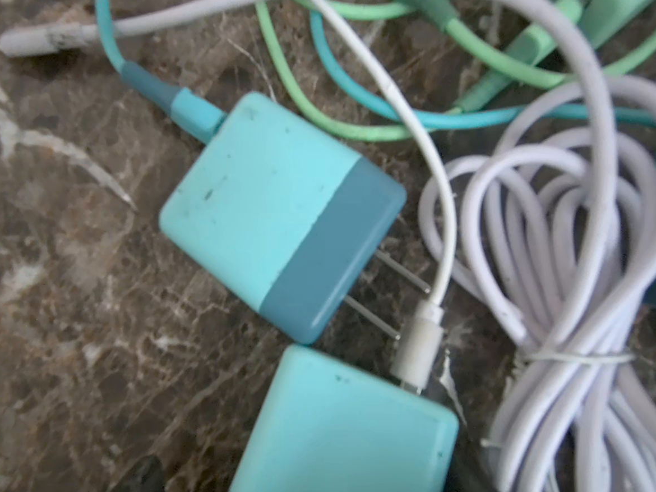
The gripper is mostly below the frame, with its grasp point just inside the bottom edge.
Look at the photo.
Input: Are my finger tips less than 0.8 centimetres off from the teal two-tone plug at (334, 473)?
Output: No.
